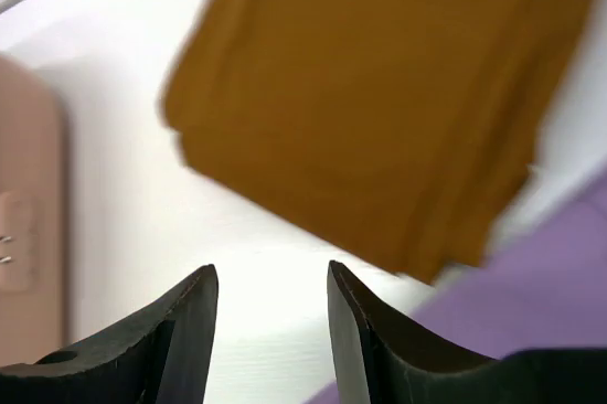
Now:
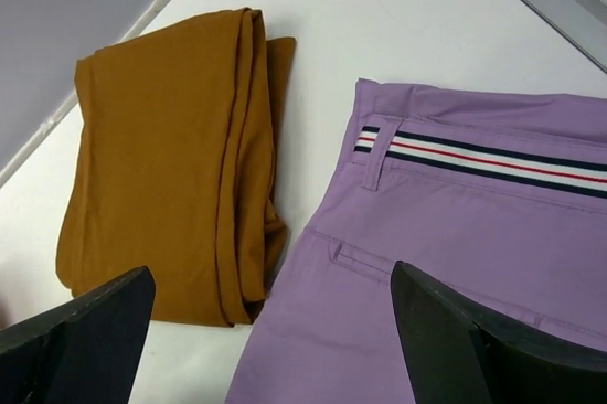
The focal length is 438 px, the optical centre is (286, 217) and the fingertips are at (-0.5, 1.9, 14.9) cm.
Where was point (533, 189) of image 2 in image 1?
out of view
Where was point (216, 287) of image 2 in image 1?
[410, 225]
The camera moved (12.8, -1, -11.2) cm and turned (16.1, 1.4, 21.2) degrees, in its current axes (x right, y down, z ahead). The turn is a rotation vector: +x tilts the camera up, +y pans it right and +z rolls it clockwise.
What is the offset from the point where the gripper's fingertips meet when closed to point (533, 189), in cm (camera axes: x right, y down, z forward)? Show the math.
In image 1: out of view, so can't triangulate
Depth by eye ≈ 26.3 cm
Right of the camera ≈ 15.0 cm
Down from the camera ≈ -1.7 cm
Offset = (right, down, depth) − fingertips = (15.0, -1.7, 26.3) − (-0.5, 1.9, 14.9) = (15.5, -3.6, 11.4) cm
Would the fingertips close on that exact spot? no
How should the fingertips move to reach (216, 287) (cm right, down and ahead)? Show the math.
In image 1: (410, 225)
Lens distortion: small
With the camera's turn undone = (410, 225) rotated by (-16.1, -1.4, -21.2) degrees = (420, 303)
Disparity in x = 420 − 216 = 204 px
Pixels from centre = 420 − 286 = 134 px
Depth = (focal length × move right − pixels from centre × move ahead) ÷ disparity = (438 × 12.8 − 134 × (-11.2)) ÷ 204 = (5606.4 − (-1500.8)) ÷ 204 = 7107.2 ÷ 204 = 34.8 cm
Right of the camera = (x − centre x) × depth ÷ focal length = (216 − 286) × 34.8 ÷ 438 = -5.6 cm
Down from the camera = (y − centre y) × depth ÷ focal length = (287 − 217) × 34.8 ÷ 438 = 5.6 cm
Offset = (right, down, depth) − fingertips = (-5.6, 5.6, 34.8) − (-0.5, 1.9, 14.9) = (-5.1, 3.7, 19.9) cm
Would the fingertips close on that exact spot? no
